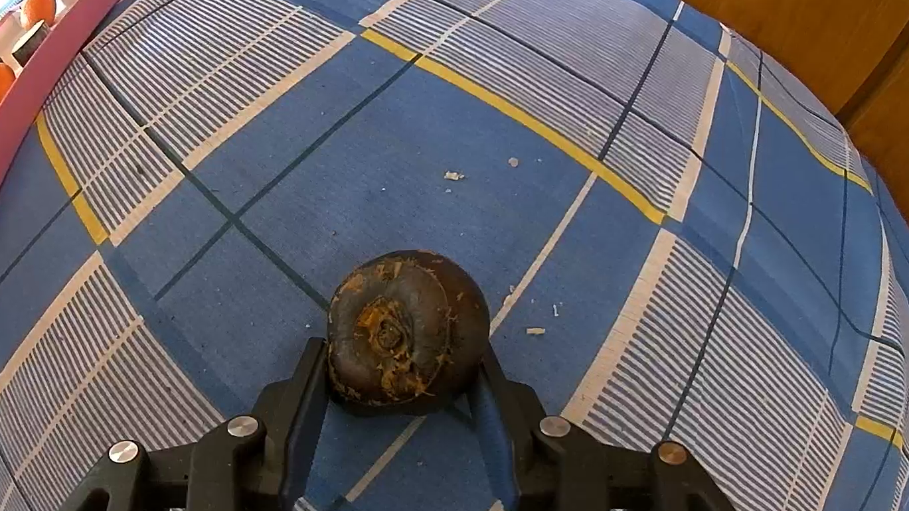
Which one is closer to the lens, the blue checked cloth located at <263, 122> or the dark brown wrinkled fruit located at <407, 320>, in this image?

the dark brown wrinkled fruit

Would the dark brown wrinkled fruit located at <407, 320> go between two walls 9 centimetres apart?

yes

